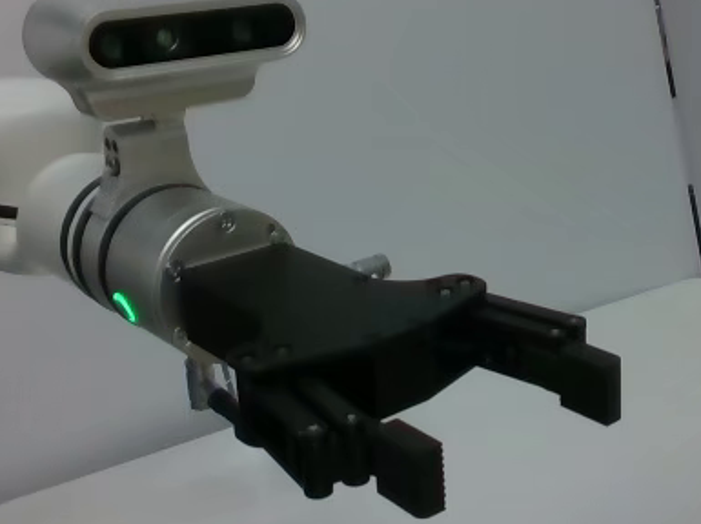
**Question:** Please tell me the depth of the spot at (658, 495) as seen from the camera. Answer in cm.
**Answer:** The camera is 58.7 cm from the spot at (658, 495).

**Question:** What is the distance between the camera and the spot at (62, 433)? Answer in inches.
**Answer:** It's roughly 33.0 in from the lens.

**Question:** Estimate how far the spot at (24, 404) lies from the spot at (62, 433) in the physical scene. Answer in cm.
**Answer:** roughly 3.5 cm

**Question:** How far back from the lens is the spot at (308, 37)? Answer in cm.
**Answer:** About 80.9 cm from the camera.

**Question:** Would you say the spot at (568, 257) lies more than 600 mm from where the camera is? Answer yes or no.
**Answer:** Yes.

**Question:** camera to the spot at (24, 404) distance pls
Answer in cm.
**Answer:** It's about 82.5 cm away.

